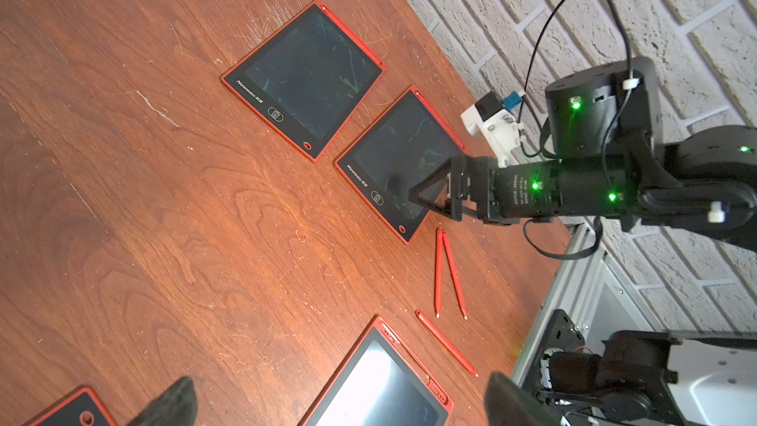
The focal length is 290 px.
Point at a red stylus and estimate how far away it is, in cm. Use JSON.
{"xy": [421, 316], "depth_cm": 37.0}
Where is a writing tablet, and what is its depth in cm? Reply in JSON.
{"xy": [374, 420], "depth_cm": 31.3}
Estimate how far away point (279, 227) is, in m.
0.328
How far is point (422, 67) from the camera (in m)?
0.507
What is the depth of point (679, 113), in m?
0.418
